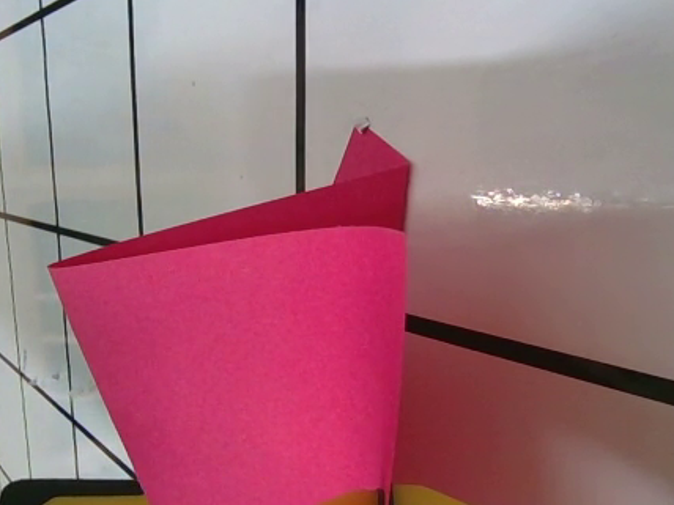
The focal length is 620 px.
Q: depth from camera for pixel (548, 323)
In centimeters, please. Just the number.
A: 10.8
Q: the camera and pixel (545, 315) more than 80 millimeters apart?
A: Yes.
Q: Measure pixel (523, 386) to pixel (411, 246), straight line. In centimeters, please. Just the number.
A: 3.8
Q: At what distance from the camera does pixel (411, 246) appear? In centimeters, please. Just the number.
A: 13.2
